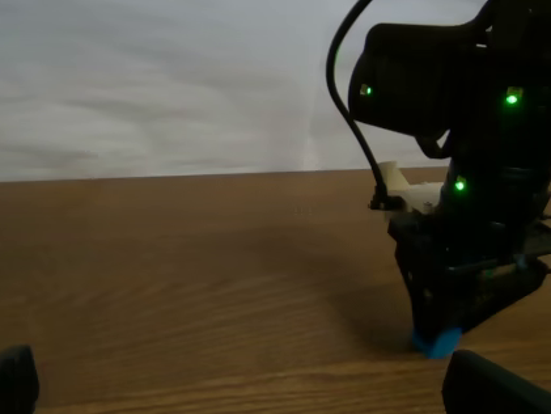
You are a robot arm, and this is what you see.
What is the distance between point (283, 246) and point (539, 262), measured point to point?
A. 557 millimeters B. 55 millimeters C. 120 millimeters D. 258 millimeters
D
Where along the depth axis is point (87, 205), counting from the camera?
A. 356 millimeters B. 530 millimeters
B
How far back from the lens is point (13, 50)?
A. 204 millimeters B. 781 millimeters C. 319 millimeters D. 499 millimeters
D
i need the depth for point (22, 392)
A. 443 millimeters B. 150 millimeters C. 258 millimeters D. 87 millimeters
D
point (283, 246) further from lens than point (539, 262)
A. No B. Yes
B
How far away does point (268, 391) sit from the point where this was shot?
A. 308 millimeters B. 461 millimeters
A
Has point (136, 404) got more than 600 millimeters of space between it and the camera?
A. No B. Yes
A
